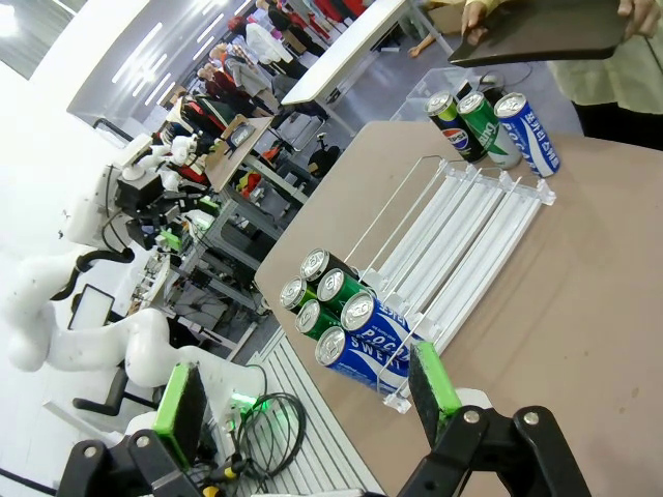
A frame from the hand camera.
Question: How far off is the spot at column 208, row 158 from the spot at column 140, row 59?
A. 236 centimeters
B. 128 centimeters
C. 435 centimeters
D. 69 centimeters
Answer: A

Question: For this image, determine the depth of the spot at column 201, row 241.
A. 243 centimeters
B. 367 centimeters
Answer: A

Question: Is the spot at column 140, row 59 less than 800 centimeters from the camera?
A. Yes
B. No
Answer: A

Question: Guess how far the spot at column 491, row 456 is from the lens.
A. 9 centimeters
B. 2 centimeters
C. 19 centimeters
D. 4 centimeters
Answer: A

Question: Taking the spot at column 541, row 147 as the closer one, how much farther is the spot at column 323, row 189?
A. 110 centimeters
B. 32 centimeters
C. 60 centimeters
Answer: C

